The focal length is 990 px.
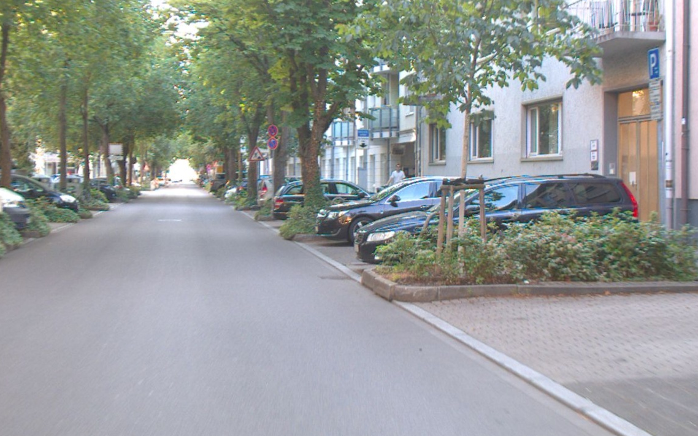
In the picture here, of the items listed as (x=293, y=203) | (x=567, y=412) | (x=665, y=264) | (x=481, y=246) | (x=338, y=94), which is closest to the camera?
(x=567, y=412)

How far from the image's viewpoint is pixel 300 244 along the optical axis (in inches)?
933

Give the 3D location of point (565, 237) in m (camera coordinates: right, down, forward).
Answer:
(2.93, 0.25, 13.81)

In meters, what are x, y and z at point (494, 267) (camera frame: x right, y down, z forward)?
(1.93, 0.63, 13.47)

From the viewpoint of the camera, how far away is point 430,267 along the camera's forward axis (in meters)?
15.1

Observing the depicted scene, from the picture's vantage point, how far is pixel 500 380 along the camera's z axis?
26.8 ft

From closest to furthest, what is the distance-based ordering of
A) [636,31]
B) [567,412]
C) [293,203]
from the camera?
1. [567,412]
2. [636,31]
3. [293,203]

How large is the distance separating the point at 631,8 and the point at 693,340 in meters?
13.1

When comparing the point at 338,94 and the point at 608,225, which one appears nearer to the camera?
the point at 608,225

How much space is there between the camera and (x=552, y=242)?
45.1ft

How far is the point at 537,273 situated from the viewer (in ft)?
45.4

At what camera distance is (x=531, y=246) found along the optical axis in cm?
1371

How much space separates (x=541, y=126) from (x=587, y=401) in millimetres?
22929

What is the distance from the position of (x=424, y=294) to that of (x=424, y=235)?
8.67 feet

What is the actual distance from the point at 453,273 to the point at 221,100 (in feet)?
129

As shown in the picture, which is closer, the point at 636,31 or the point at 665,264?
the point at 665,264

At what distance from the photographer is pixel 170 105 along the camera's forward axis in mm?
65414

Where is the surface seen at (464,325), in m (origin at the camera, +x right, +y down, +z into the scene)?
(1.23, 1.10, 10.92)

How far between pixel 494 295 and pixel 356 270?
182 inches

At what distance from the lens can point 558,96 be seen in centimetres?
2561

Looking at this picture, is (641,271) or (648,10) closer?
(641,271)

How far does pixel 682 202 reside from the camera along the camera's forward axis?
62.6ft

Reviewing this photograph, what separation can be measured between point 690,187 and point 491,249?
7130 millimetres
